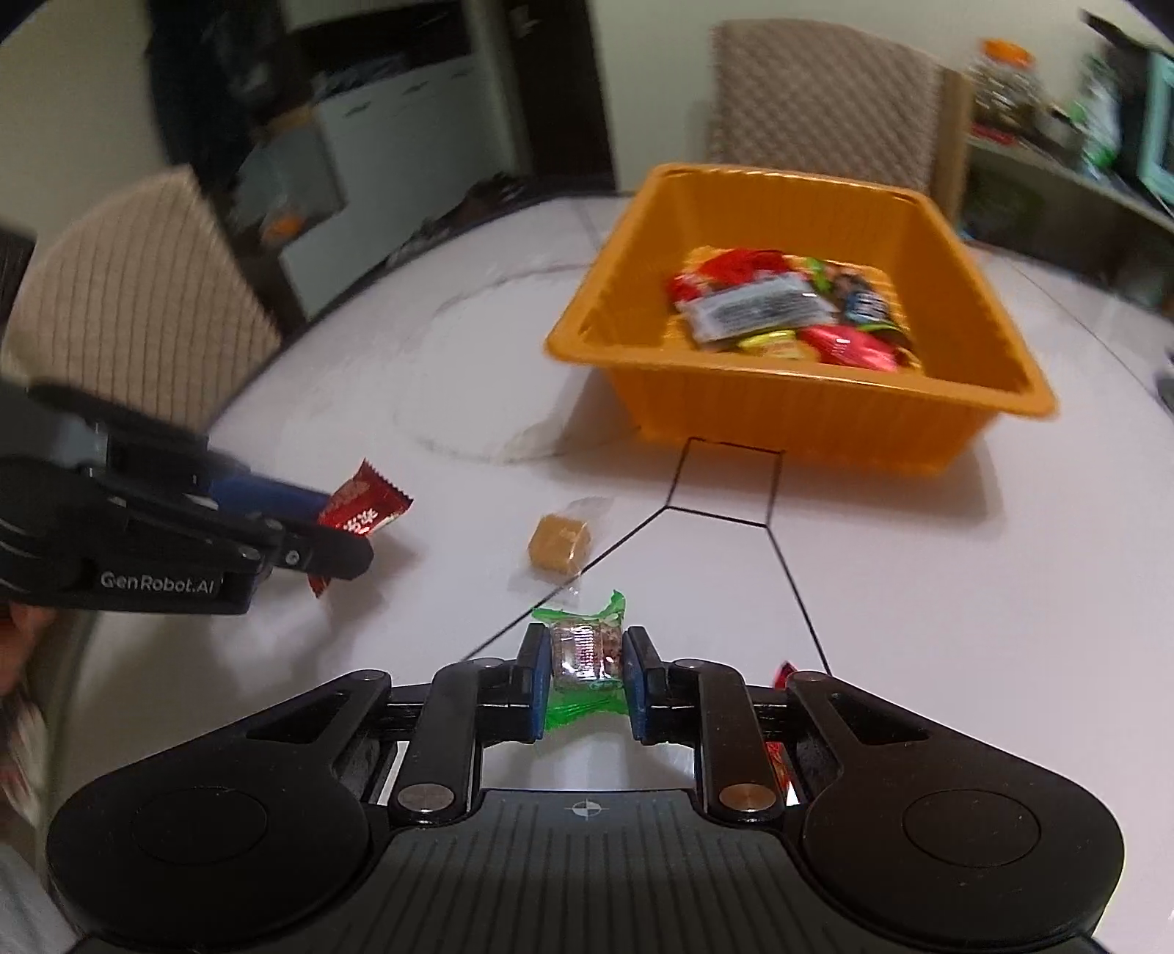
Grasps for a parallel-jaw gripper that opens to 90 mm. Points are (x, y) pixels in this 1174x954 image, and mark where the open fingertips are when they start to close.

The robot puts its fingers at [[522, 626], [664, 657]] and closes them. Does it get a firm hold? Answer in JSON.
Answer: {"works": false, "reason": "misses"}

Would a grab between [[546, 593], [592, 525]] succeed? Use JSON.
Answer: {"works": true}

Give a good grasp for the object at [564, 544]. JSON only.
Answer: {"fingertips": [[516, 544], [611, 567]]}

